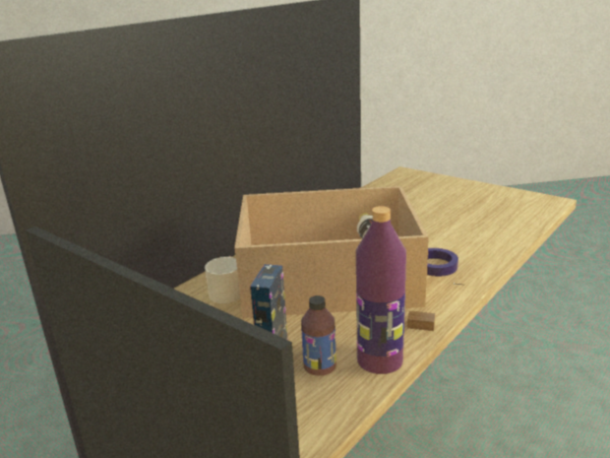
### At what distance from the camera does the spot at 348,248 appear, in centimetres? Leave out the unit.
121

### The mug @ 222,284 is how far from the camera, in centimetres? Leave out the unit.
131

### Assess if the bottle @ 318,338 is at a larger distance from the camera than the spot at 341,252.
No

